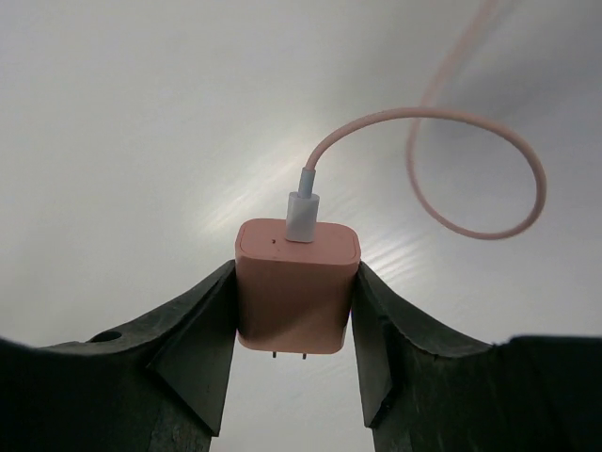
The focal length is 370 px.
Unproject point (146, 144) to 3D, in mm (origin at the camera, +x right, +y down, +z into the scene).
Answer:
(-123, -60, 278)

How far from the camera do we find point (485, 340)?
0.813 feet

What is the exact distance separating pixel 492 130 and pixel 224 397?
0.194 meters

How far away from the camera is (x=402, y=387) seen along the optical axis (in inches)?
2.51

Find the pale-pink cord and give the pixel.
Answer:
(516, 138)

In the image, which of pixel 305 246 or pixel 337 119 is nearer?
pixel 305 246

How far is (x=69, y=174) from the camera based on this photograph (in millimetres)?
309

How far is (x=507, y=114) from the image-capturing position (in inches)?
8.06

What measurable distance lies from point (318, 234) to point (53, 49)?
27.5 centimetres

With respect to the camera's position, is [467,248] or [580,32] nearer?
[580,32]

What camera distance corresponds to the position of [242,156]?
0.258m

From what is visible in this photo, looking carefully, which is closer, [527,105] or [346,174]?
[527,105]

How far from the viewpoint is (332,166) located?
24.2cm

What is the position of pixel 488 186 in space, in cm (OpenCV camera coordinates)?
(10.7, -2.2, 21.9)

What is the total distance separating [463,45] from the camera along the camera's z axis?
20.1 cm

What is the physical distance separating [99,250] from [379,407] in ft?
1.036

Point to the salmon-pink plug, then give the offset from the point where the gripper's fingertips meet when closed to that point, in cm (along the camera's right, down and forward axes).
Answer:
(296, 292), offset (0.1, 0.5, -2.1)

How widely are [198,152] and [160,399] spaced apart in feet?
0.728

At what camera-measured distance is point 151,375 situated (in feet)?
0.214
